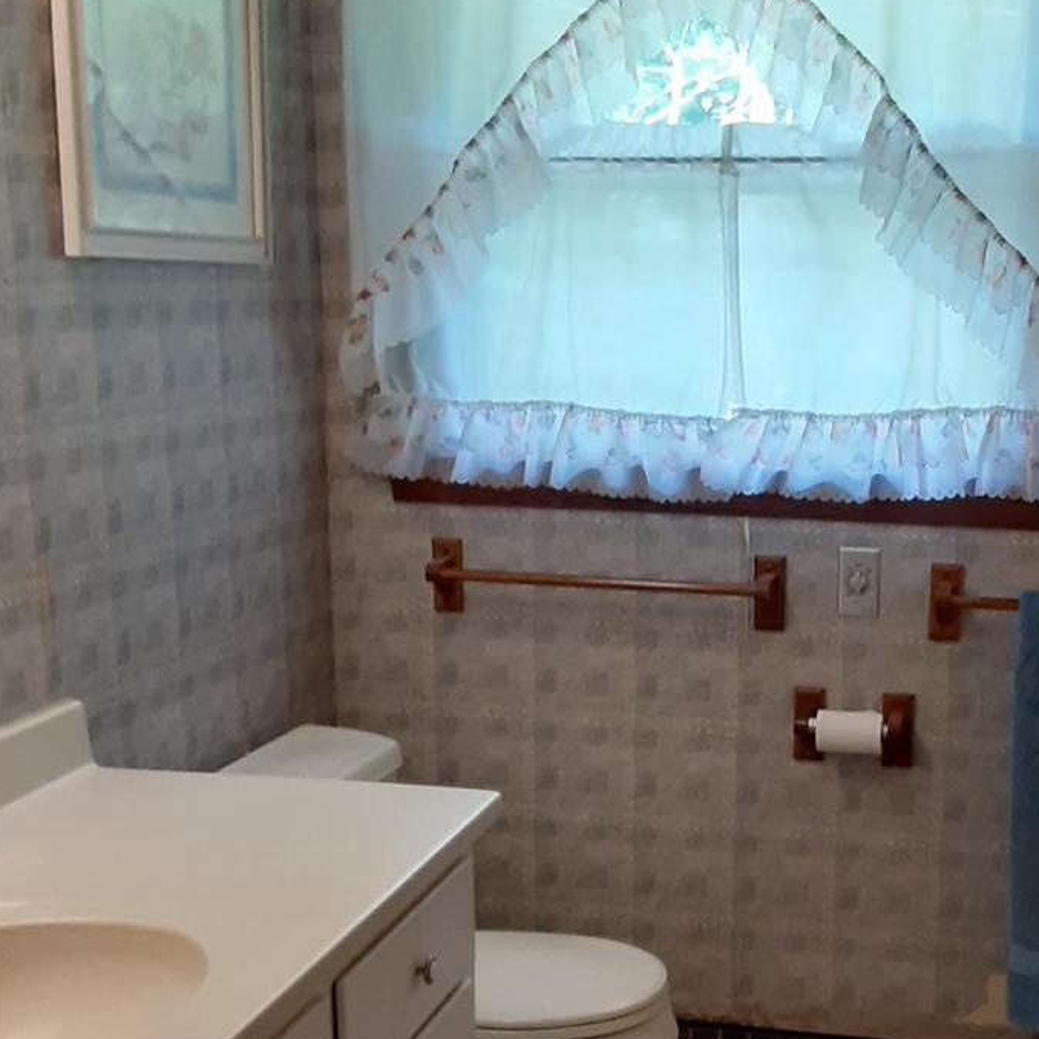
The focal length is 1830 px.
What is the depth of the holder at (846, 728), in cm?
305.4
